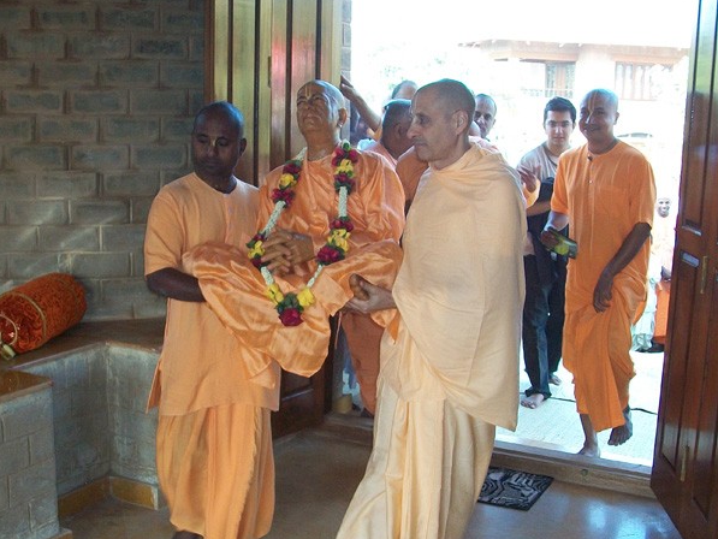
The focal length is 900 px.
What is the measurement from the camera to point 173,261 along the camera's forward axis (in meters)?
3.85

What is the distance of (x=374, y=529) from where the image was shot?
342cm

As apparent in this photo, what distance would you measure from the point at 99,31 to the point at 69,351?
1.86 metres

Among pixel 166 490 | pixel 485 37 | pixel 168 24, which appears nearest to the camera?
pixel 166 490

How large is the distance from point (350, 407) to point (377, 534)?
106 inches

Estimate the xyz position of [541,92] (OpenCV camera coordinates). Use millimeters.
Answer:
(3189, -3099, 15808)

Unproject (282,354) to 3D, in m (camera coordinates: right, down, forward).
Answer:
(-0.32, 0.35, 3.73)

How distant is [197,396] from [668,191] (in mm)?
9354

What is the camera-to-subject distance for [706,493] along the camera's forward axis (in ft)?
13.1

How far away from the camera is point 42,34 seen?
5.01 m

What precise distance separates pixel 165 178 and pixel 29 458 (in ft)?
6.47

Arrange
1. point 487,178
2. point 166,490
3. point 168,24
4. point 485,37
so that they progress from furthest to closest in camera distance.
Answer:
point 485,37, point 168,24, point 166,490, point 487,178

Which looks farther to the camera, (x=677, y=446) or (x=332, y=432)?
(x=332, y=432)

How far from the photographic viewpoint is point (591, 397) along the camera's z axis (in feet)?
18.5

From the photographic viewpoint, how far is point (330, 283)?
143 inches

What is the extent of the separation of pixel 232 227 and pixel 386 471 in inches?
51.3

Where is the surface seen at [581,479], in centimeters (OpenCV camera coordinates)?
(126, 119, 510)

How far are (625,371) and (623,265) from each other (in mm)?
666

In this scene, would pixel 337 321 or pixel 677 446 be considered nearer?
pixel 677 446

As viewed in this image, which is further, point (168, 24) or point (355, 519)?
point (168, 24)

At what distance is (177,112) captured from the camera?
5244mm

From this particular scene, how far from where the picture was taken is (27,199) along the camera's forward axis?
510 cm

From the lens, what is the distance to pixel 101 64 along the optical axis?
5.10 m
